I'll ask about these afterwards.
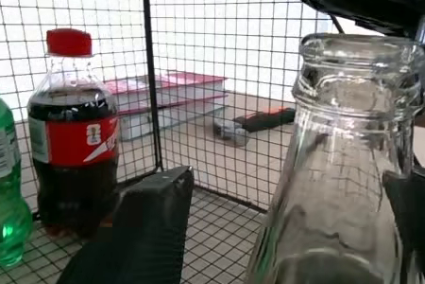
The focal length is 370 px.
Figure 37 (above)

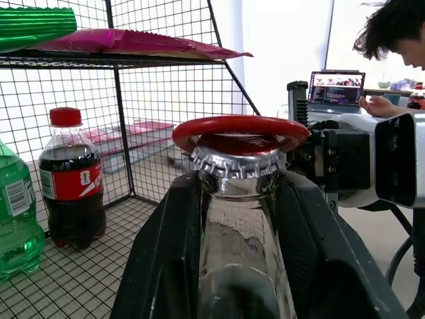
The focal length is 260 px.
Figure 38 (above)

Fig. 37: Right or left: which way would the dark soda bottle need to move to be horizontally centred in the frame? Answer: right
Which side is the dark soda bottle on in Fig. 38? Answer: left
